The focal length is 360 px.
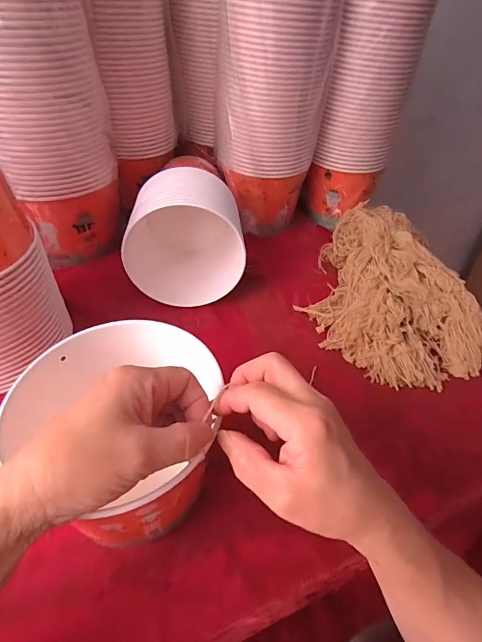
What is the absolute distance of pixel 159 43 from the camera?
574mm

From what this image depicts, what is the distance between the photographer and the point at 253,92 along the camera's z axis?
1.688 feet

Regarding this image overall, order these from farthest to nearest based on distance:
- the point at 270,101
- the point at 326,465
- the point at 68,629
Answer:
1. the point at 270,101
2. the point at 68,629
3. the point at 326,465

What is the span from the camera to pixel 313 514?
9.06 inches

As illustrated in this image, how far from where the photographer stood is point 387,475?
0.411 m

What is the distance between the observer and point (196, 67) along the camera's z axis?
0.611 metres

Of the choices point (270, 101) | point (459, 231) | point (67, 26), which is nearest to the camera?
point (67, 26)

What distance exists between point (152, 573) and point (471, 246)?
1737 millimetres

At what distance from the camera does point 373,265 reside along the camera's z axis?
0.542m

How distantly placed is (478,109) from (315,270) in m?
1.339

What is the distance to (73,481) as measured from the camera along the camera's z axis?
0.200m

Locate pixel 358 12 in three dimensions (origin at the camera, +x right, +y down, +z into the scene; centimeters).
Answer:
(17.2, -44.9, 47.5)

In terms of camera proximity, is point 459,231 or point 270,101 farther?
point 459,231

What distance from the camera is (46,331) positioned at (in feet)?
1.535

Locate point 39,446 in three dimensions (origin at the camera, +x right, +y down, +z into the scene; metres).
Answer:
(-0.105, 0.064, 0.206)

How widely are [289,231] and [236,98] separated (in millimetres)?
283

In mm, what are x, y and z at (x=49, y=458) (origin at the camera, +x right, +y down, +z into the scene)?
(-97, 69, 201)

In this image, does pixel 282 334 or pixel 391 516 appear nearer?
pixel 391 516

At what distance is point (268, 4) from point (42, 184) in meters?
0.387

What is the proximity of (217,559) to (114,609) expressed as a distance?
0.085 metres

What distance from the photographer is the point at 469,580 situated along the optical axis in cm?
27.6

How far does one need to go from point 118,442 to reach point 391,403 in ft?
1.148

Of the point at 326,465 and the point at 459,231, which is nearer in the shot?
the point at 326,465
